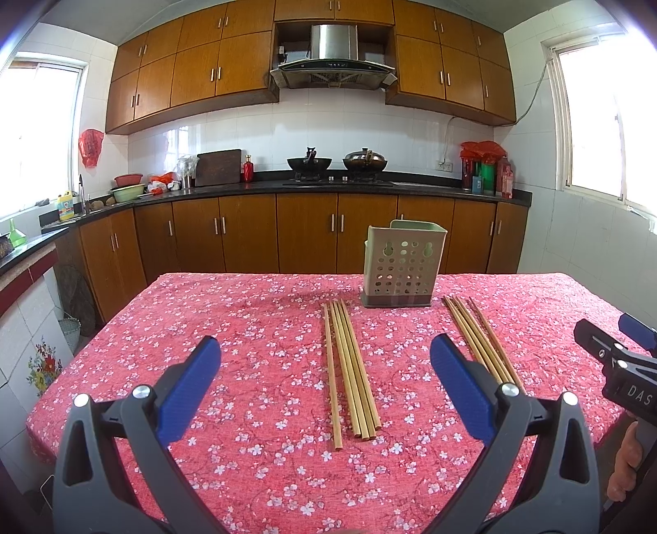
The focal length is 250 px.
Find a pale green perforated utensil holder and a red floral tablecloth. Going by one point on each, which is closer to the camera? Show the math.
Pale green perforated utensil holder: pixel (403, 267), depth ~ 40.5 cm
Red floral tablecloth: pixel (255, 329), depth ~ 36.4 cm
Comparison: 36.4 < 40.5
Answer: red floral tablecloth
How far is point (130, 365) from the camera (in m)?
0.249
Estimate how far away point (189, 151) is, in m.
1.855
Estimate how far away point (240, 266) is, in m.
1.643
